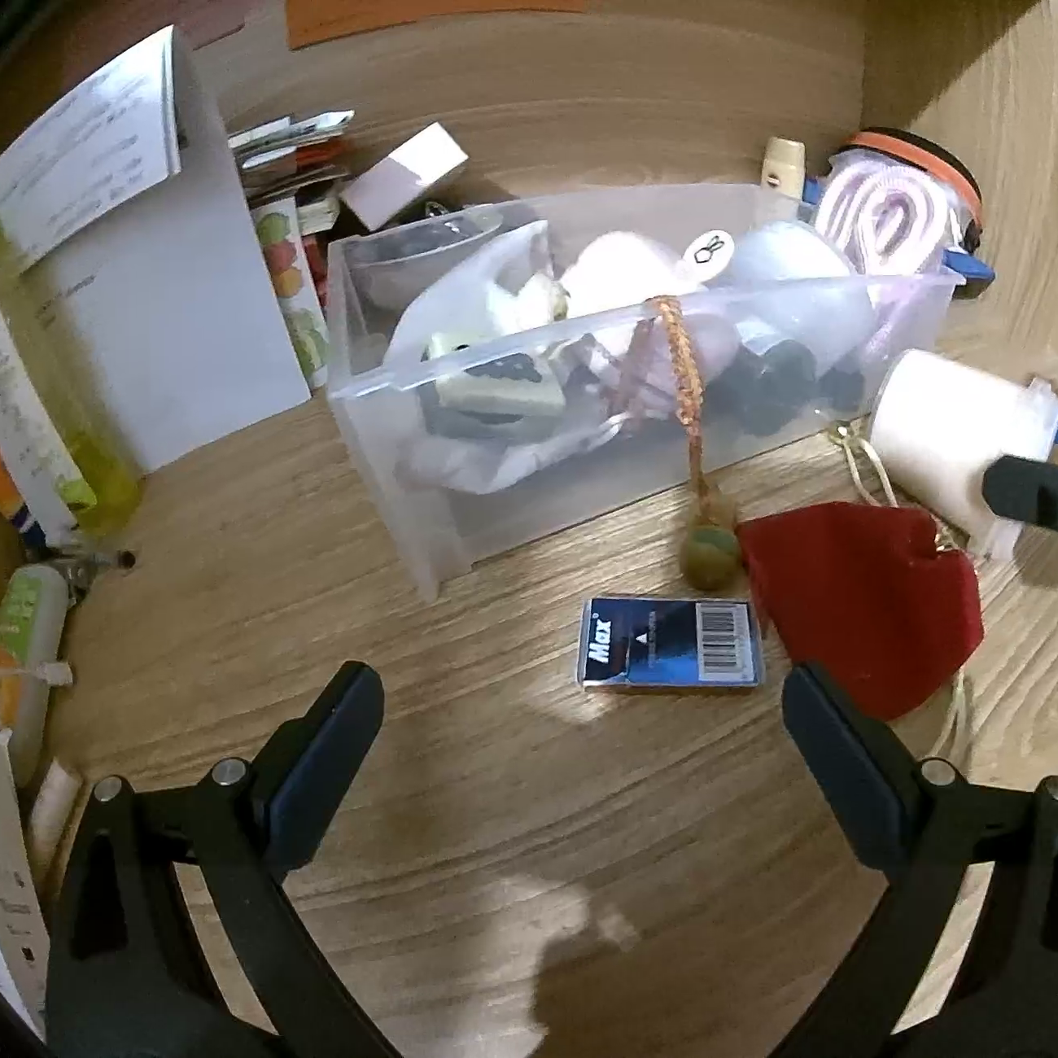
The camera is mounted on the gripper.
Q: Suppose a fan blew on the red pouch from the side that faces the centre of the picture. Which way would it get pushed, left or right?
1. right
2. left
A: 1.
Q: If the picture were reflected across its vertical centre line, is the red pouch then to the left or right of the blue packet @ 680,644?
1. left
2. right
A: 1.
